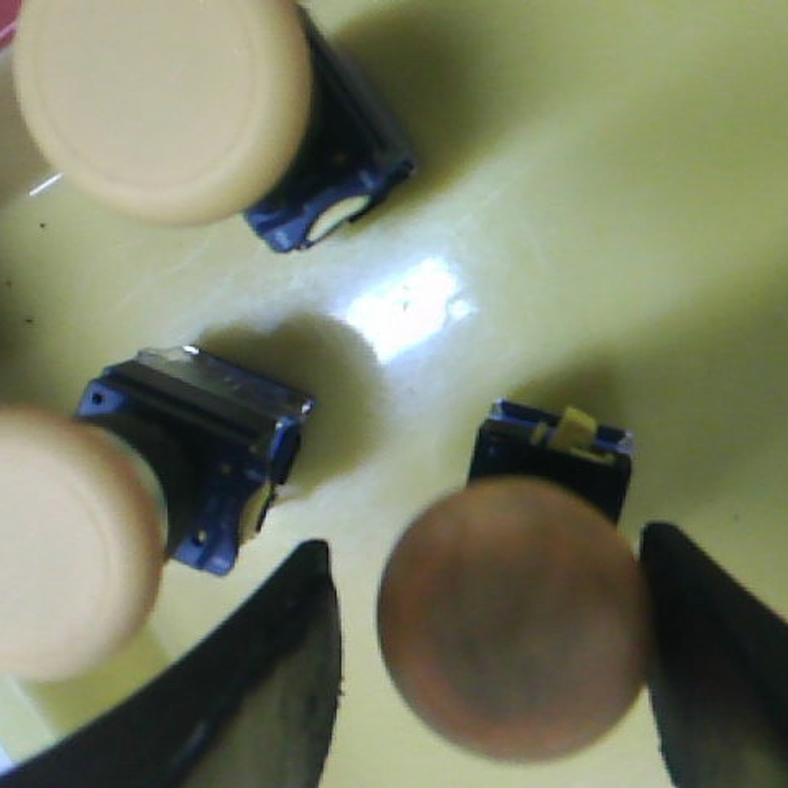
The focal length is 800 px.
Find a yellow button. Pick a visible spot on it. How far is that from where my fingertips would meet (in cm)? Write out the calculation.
Where the fingertips would meet: pixel (494, 595), depth ≈ 11.7 cm
Yellow button: pixel (168, 105), depth ≈ 10.8 cm
Ahead = object depth - fingertip depth = 10.8 - 11.7 = -0.9 cm
Right of the fingertips ≈ -4.3 cm
Down from the fingertips ≈ -6.8 cm
Straight-line distance = √(ahead² + right² + down²) = √((-0.9)² + (-4.3)² + (-6.8)²) = 8.1 cm
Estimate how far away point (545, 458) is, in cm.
14.5
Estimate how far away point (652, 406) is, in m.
0.179
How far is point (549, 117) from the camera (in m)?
0.174
